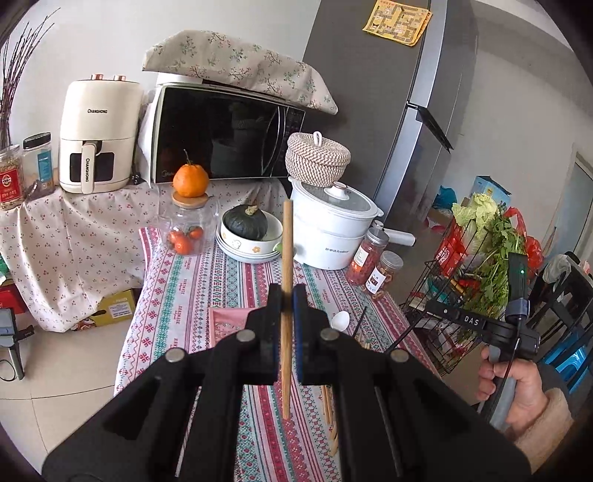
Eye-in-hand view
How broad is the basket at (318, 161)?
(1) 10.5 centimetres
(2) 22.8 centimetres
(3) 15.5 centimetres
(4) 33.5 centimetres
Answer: 3
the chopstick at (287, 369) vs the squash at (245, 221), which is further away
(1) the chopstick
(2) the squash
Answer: 2
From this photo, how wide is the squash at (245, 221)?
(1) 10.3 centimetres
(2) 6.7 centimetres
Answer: 1
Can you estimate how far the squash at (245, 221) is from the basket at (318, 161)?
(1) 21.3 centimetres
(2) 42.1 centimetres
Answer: 1
